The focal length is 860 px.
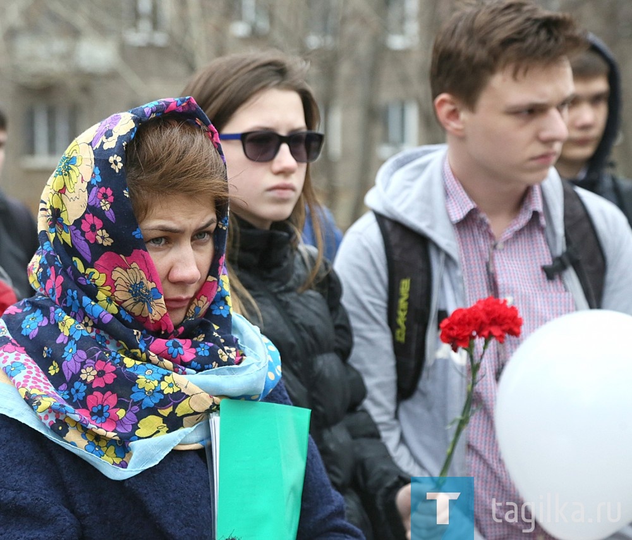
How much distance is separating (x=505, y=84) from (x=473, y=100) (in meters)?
0.13

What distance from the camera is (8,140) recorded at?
2459cm

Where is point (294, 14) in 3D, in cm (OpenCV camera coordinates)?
(-29, -348, 1170)

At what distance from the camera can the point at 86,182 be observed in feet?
5.89

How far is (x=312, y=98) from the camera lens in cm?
288

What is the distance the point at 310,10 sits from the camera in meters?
12.0

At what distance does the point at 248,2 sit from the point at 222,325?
11531 mm

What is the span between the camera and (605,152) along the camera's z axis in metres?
4.24

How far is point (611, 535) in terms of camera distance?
274cm

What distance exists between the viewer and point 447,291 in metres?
2.86

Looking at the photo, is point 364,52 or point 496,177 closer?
point 496,177

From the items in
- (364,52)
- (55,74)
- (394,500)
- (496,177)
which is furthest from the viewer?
(55,74)

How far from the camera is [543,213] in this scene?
304 centimetres

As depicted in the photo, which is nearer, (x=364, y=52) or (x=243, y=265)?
(x=243, y=265)

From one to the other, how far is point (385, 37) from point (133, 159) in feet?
38.4

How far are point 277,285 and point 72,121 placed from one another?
2403 centimetres

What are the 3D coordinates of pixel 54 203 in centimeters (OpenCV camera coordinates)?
(-56, -14, 184)

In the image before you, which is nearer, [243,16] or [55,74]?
[243,16]

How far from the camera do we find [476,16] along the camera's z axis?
303cm

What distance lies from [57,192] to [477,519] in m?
1.70

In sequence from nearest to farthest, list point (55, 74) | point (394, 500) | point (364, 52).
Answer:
1. point (394, 500)
2. point (364, 52)
3. point (55, 74)

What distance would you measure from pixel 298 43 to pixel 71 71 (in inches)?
479

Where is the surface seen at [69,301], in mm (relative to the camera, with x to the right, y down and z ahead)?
(-522, 66, 1817)
